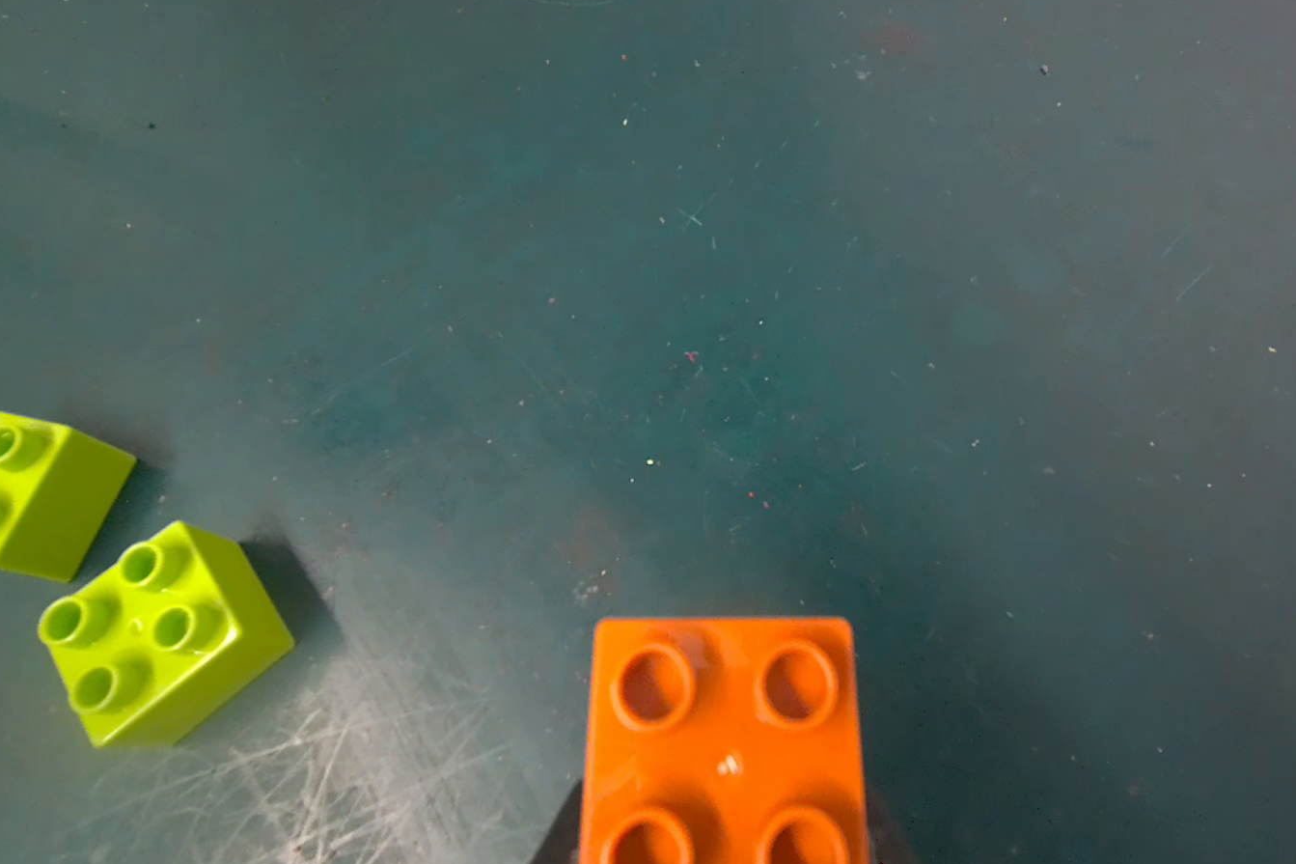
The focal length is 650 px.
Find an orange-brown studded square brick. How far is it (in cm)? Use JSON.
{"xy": [725, 844], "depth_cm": 6.9}
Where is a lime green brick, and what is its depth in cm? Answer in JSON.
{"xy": [5, 494], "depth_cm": 15.1}
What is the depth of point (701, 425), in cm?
17.8
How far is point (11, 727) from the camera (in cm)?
15.2
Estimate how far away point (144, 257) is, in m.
0.201
